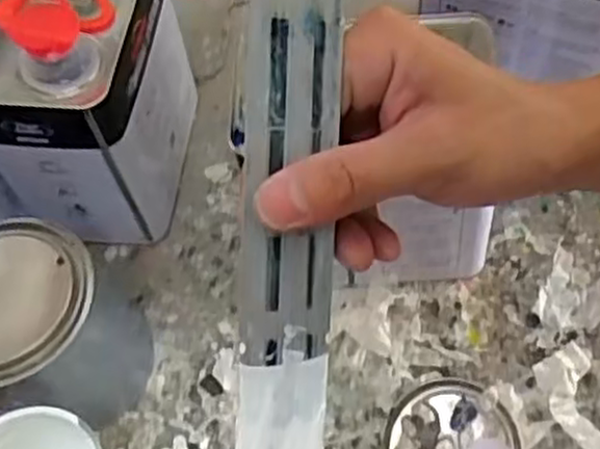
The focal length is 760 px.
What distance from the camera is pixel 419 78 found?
248mm

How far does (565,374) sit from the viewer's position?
53.1cm

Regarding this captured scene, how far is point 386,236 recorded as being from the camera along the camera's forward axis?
272 millimetres

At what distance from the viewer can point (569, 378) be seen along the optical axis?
0.530 m

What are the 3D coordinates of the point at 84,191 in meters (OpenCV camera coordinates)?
(-0.151, -0.025, 0.564)

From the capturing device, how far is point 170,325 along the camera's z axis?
60.3 cm

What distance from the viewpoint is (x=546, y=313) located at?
1.861 feet

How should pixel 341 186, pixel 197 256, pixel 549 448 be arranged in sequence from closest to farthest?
pixel 341 186 → pixel 549 448 → pixel 197 256

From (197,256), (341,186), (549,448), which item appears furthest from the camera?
(197,256)

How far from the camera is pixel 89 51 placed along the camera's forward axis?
1.629ft

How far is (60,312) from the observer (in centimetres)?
47.7

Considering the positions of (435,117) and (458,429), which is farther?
(458,429)

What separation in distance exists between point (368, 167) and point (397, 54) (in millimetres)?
42

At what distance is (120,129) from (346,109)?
0.997 feet

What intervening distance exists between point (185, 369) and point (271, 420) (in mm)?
327

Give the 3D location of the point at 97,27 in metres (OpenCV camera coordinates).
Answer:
(-0.131, -0.130, 0.506)

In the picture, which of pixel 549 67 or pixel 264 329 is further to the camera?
pixel 549 67

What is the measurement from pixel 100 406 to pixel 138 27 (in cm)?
26.2

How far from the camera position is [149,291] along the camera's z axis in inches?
24.43

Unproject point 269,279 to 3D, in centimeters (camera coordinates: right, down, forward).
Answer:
(-0.9, 1.7, 25.4)

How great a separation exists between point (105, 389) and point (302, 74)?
37.7 cm

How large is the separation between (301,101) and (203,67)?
0.481 m
